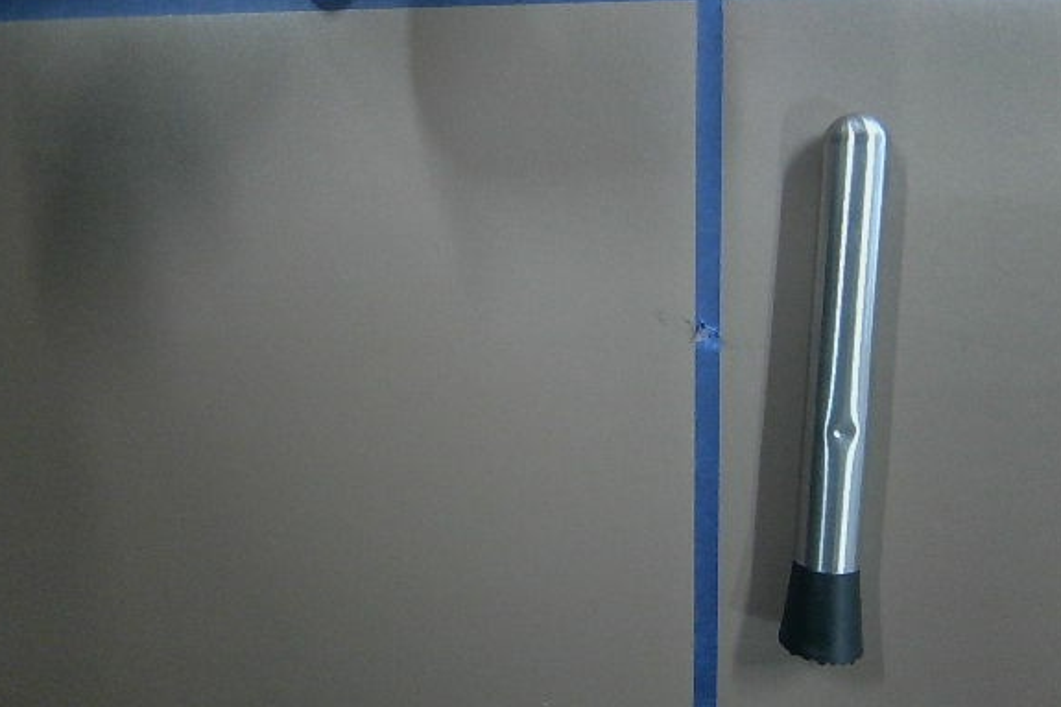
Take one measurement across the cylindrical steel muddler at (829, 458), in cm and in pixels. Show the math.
Real span ≈ 20.6 cm
Edges: (819, 662), (846, 117)
Span in pixels = √((846 - 819)² + (662 - 117)²) = 546 px
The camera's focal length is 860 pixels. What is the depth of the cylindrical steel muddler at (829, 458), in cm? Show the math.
Distance from the camera = focal length × real span / span in pixels = 860 × 20.6 / 546 = 32.4 cm
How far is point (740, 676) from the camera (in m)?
0.357
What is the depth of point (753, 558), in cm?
35.1
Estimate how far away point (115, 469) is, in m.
0.359
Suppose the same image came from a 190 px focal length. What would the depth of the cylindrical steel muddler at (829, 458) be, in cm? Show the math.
Distance from the camera = focal length × real span / span in pixels = 190 × 20.6 / 546 = 7.2 cm
